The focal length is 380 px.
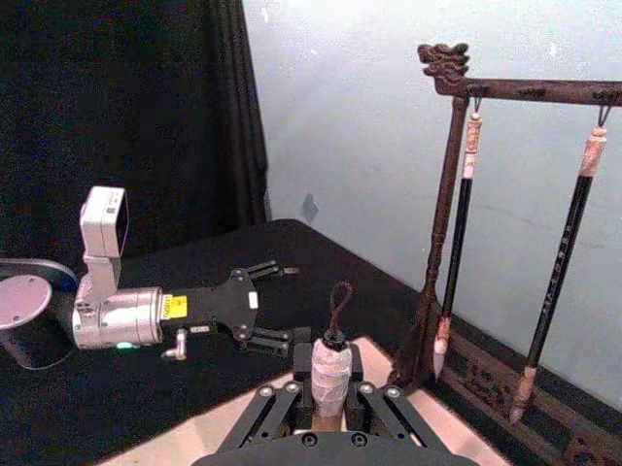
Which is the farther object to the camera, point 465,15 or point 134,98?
point 134,98

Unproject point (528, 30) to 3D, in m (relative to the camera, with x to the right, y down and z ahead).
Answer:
(0.225, -0.208, 0.389)

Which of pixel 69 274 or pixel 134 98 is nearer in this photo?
pixel 69 274

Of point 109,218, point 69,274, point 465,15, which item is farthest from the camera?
point 465,15

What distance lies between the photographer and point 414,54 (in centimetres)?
51.4

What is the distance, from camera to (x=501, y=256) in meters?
0.488

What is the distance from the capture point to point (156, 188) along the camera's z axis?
2.897ft

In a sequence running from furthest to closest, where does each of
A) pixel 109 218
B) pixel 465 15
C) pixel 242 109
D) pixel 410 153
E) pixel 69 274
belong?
pixel 242 109
pixel 410 153
pixel 465 15
pixel 69 274
pixel 109 218

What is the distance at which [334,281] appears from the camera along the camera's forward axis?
2.201ft

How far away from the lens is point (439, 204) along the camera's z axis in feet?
1.117

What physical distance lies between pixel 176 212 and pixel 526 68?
77.4 cm

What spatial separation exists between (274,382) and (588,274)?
1.223 feet

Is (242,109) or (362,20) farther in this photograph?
(242,109)

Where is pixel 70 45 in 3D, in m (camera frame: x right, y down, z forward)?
(-0.444, -0.351, 0.706)

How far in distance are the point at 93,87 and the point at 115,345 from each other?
1.975 ft

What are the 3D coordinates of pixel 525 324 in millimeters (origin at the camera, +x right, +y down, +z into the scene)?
(277, 117, 485)

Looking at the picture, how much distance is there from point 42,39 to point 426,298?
2.572 feet

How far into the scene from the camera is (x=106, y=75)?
75.5cm

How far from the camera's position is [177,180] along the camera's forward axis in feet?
2.972

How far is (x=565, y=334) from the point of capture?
444 mm

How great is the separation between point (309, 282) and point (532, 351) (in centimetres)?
41.8

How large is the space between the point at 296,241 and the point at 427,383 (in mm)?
435

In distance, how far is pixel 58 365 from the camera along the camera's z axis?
0.513 metres
